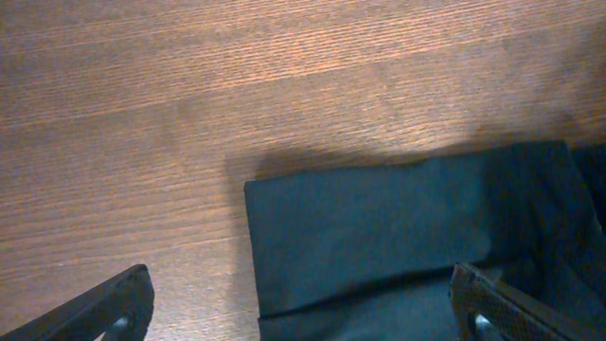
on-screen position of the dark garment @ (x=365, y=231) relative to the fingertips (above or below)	above
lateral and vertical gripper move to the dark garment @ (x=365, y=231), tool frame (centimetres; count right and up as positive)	[4.3, -6.0]
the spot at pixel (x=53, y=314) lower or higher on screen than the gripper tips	lower
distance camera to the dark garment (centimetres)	21.5
